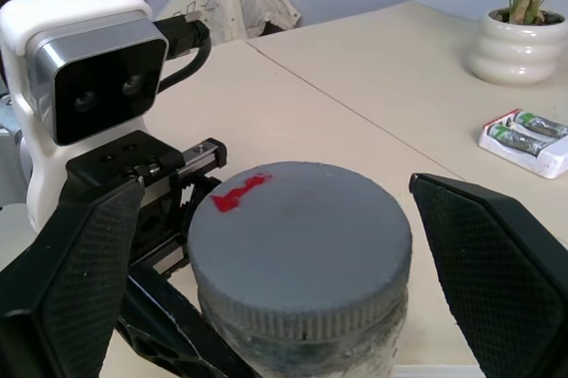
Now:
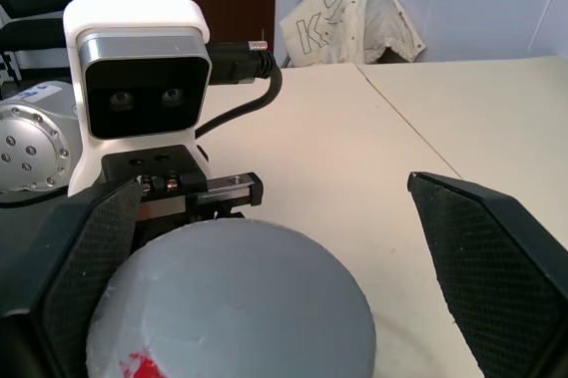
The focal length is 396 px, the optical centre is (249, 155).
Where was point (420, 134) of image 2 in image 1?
[321, 88]
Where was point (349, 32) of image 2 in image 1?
[228, 14]
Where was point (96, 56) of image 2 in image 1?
moved
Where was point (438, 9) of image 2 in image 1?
out of view
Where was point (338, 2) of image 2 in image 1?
out of view
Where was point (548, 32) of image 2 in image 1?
out of view
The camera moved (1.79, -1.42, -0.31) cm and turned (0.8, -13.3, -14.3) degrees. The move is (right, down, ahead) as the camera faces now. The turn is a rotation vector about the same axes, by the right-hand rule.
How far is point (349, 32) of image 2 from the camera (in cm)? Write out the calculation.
Same point in image 1: (228, 14)
Lens distortion: small
Without the rotation = (228, 14) rotated by (-0.8, 13.3, 14.3) degrees = (356, 27)
Shift in x = 356 - 349 = 7 px, too small to triangulate
Depth by eye ≈ 125.0 cm
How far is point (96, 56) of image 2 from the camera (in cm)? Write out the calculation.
Same point in image 1: it moved, so can't triangulate
Depth by eye ≈ 11.6 cm
